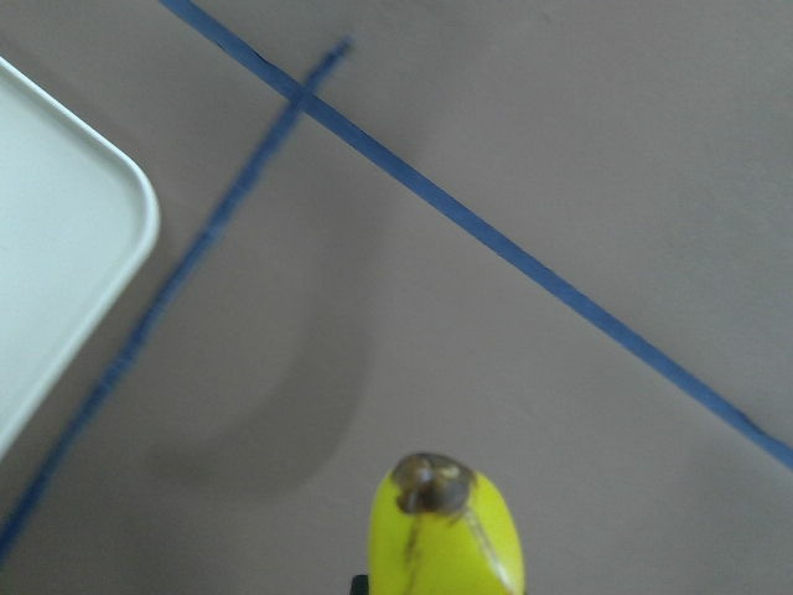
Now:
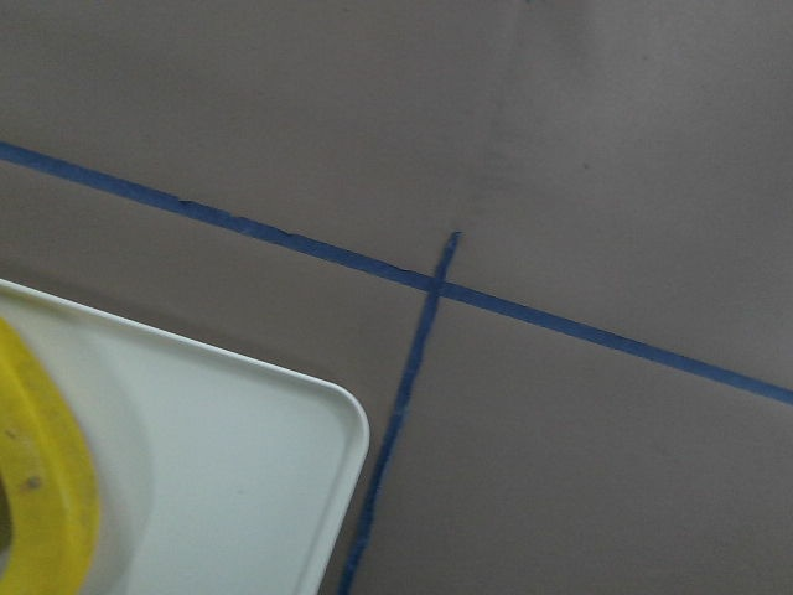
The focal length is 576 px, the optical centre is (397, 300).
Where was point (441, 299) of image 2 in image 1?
[300, 113]
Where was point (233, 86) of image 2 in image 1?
out of view
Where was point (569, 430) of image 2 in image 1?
[412, 327]
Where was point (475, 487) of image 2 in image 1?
[272, 349]
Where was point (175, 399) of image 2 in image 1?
out of view
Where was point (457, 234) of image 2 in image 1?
[347, 41]
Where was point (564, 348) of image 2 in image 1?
[440, 227]
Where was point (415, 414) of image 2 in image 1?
[227, 239]
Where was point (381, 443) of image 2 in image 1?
[179, 260]
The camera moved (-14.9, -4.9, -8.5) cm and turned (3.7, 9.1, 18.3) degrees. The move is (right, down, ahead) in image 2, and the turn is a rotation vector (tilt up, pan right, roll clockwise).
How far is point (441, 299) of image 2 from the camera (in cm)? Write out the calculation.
Same point in image 1: (300, 113)
Lens distortion: small
With the camera's turn undone = (300, 113) rotated by (-3.7, -9.1, -18.3) degrees = (156, 200)
Disparity in x = 156 - 441 = -285 px
Pixels from centre = 156 - 397 = -241 px
Depth = (focal length * move right - pixels from centre * move ahead) / disparity = (576 * (-14.9) - (-241) * (-8.5)) / (-285) = (-8582.4 - 2048.5) / (-285) = -10630.9 / (-285) = 37.3 cm
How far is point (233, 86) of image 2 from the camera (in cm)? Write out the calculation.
Same point in image 1: out of view, so can't triangulate
Depth: about 35.4 cm
